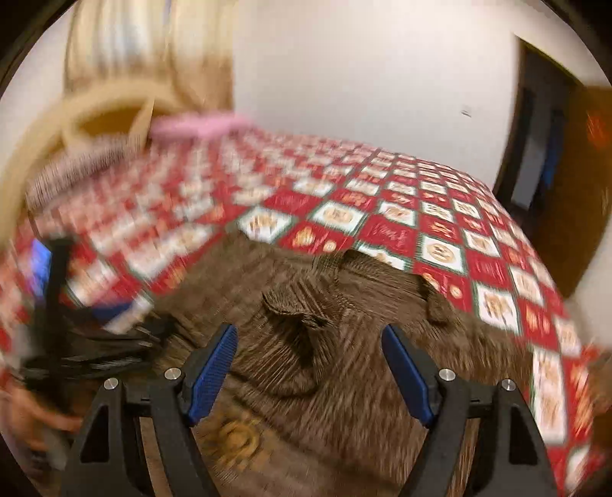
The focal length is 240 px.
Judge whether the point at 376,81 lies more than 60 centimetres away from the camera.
Yes.

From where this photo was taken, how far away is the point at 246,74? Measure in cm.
156.5 centimetres.

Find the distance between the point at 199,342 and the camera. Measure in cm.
18.1 centimetres.

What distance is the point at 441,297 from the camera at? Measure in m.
0.232 metres.

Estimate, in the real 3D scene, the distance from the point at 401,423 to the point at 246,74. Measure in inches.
94.8 inches.

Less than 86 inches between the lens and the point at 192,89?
Yes.

